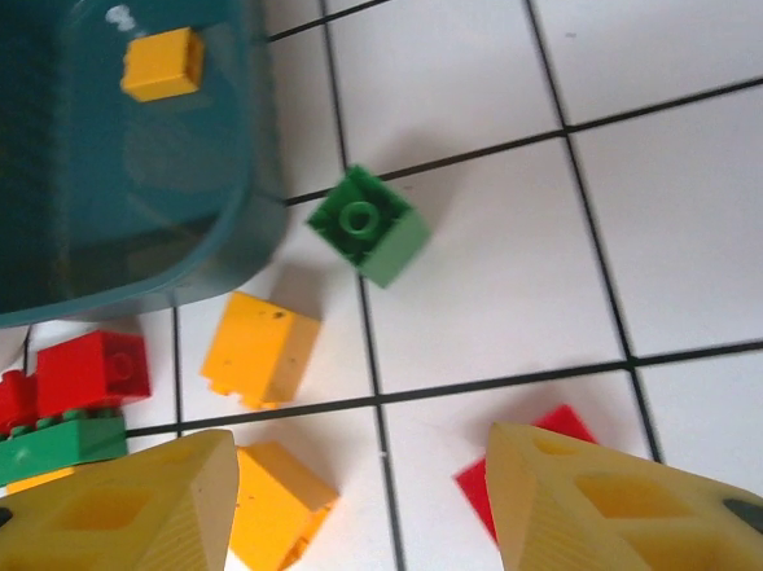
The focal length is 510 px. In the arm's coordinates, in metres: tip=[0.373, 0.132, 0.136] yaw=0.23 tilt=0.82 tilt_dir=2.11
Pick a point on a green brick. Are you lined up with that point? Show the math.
Green brick: pixel (368, 224)
Spot straight below the gripper: (454, 439)
Offset right in the image ≈ -0.023 m
Offset up in the image ≈ 0.082 m
Image right, in the arm's axes = (cos(yaw), sin(yaw)) = (cos(0.23), sin(0.23)) = (0.974, 0.228)
Image up, in the arm's axes = (-sin(yaw), cos(yaw)) = (-0.228, 0.974)
Move = offset right × image right + offset up × image up = -0.023 × (0.974, 0.228) + 0.082 × (-0.228, 0.974) = (-0.041, 0.075) m
Goal = tip + move = (0.373, 0.132) + (-0.041, 0.075) = (0.332, 0.207) m
Length of the move = √((-0.041)² + 0.075²) = 0.085 m
Lined up (within 0.02 m)? 0.085 ≥ 0.02, so no
